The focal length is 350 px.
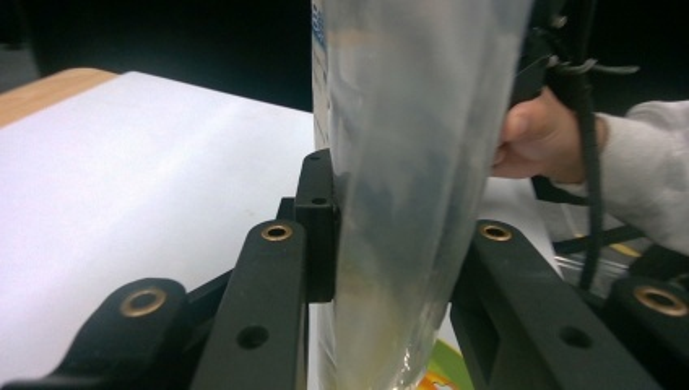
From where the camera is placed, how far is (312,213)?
81 mm

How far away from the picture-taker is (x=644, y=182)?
0.279 m

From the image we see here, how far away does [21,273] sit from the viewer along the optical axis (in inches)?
8.57

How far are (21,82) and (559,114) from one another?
2.252 m

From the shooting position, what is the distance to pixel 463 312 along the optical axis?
0.077 metres

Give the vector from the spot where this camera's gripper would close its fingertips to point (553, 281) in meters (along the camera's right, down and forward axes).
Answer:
(0.032, 0.020, -0.045)

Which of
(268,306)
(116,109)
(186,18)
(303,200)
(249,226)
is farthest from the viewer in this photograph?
(186,18)

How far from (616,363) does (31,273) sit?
0.952 feet

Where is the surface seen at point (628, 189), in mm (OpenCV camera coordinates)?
(230, -5, 284)

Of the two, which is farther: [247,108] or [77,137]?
[247,108]

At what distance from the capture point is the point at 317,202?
3.35 inches

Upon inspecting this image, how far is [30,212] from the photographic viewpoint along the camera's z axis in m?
0.258

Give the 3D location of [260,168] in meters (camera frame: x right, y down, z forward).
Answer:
(-0.082, -0.026, 0.343)

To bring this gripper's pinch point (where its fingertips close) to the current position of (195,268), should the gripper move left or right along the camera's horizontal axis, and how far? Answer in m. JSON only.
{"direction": "left", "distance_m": 0.106}

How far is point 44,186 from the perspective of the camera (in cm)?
28.1

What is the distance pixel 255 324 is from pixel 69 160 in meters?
0.350

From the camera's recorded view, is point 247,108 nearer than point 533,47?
No

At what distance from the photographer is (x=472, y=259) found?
0.241 ft

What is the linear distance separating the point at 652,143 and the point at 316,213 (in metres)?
0.314

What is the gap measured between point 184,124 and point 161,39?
2.224 feet

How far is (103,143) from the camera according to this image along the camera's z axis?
1.111ft

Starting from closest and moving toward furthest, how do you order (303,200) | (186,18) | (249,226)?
(303,200) → (249,226) → (186,18)

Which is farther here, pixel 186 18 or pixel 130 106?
pixel 186 18

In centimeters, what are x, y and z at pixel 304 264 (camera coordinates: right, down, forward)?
(-0.8, 1.3, 6.8)

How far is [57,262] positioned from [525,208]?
39.3 centimetres

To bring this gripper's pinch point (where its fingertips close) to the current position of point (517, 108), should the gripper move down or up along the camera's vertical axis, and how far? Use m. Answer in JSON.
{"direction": "up", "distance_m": 0.049}

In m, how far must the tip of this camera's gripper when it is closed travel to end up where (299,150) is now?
0.281
